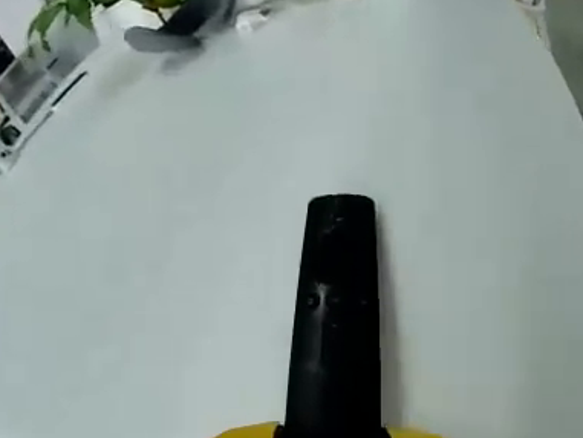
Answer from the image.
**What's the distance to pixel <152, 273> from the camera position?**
About 20.9 cm

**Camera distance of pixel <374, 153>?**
About 20.3 cm

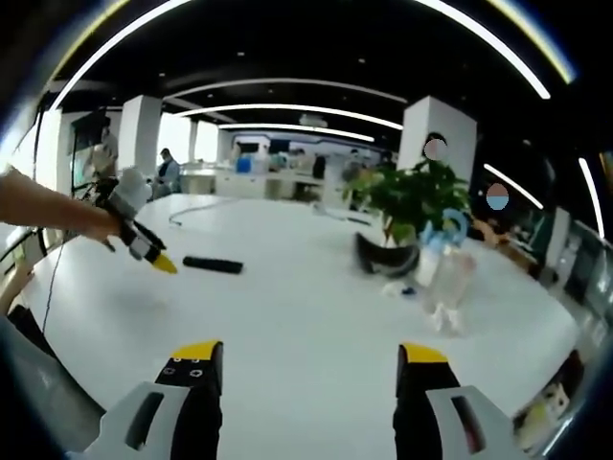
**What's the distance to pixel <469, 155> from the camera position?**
About 218.1 cm

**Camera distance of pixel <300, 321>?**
About 31.3 cm

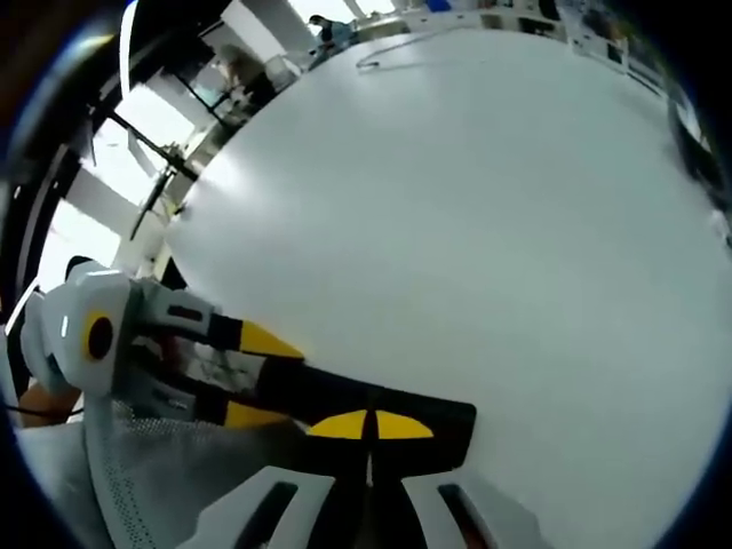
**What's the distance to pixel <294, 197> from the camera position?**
About 24.8 cm

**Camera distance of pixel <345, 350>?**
About 15.6 cm

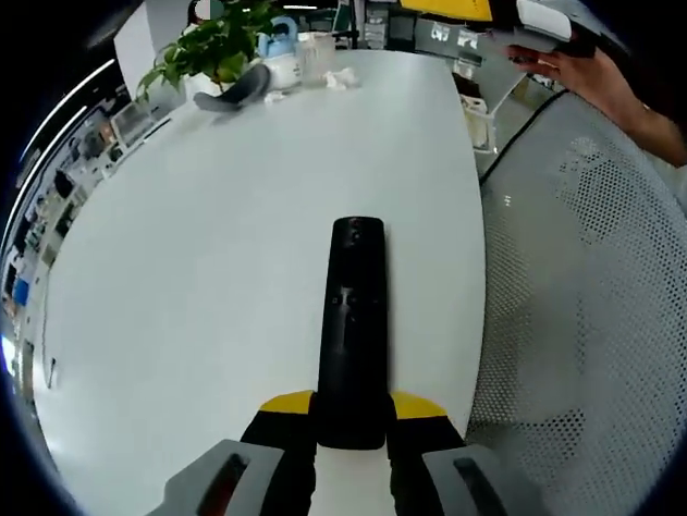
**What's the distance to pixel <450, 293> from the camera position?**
About 14.4 cm

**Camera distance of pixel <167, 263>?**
About 18.1 cm

